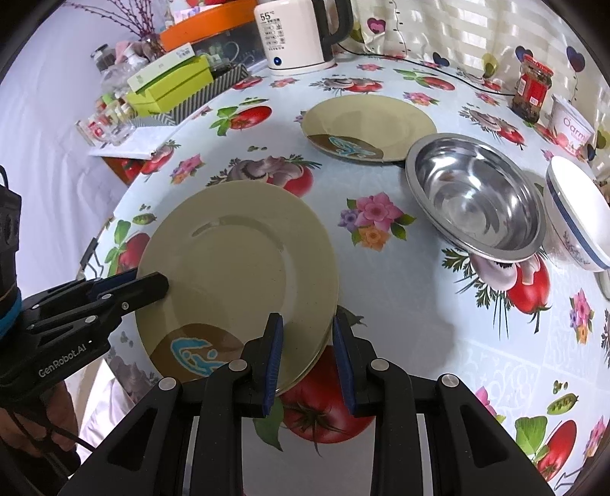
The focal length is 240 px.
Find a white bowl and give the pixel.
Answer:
(576, 218)

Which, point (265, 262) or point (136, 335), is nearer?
point (265, 262)

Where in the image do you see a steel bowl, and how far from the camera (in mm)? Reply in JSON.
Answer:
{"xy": [473, 198], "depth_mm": 171}

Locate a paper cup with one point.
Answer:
(574, 126)

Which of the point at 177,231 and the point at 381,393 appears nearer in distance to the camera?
the point at 381,393

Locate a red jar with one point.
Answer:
(532, 90)

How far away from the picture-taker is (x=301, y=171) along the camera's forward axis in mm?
220

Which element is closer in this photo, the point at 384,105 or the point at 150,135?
the point at 384,105

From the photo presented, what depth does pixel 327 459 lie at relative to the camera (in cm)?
11.0

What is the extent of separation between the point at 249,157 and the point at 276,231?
147 mm

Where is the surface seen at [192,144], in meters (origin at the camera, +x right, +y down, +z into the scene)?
(-0.171, -0.175, 0.297)

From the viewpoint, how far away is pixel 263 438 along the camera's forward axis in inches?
4.82

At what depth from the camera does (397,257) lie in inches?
6.42

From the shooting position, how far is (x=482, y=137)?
0.685 feet

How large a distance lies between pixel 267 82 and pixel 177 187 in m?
0.296

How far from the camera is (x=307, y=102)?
0.289 meters

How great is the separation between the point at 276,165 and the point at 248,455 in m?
0.261

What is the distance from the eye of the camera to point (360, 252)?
171 mm

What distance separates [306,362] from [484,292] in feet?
0.457

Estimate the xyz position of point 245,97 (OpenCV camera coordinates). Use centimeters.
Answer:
(-10.6, -29.0, 33.9)

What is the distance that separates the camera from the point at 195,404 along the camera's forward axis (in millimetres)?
62
